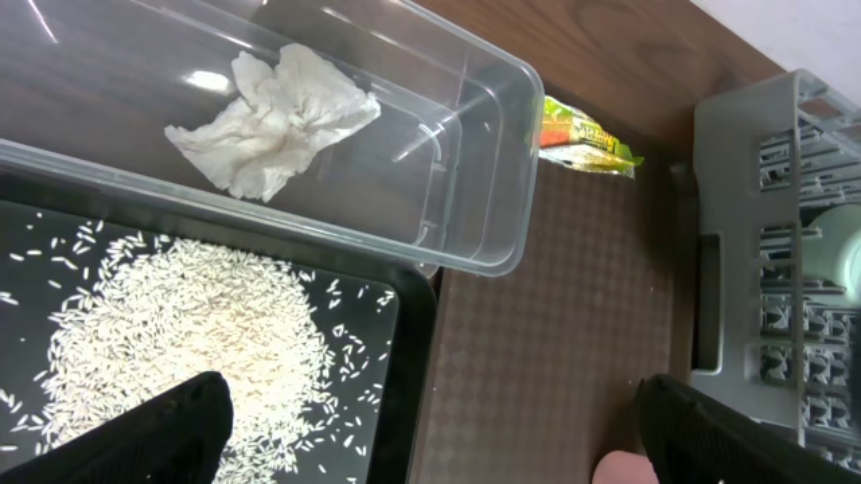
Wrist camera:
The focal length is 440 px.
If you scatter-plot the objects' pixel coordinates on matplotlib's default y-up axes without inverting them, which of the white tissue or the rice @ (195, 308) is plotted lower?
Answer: The white tissue
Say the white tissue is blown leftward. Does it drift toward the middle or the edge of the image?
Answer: The edge
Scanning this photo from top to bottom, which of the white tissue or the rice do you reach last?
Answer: The rice
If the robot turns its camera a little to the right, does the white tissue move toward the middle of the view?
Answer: No
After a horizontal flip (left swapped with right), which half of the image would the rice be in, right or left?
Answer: Right
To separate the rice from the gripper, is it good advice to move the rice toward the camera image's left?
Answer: Yes
